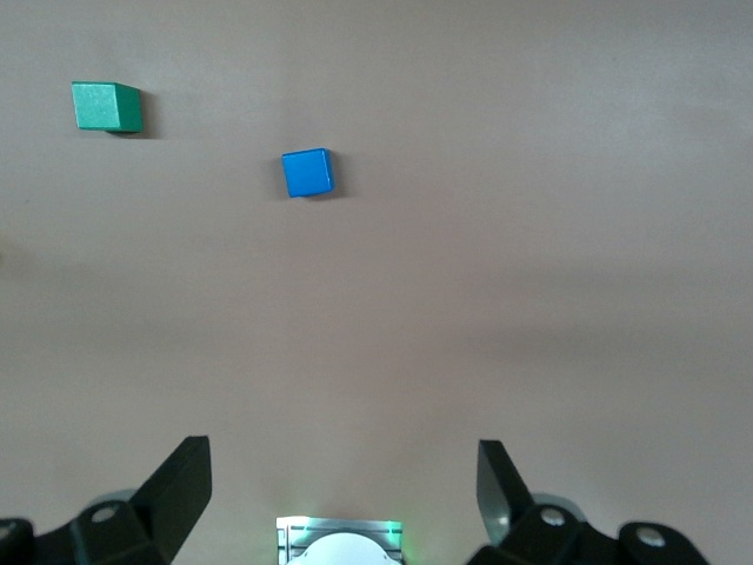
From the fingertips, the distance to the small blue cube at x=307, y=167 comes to sixteen inches.
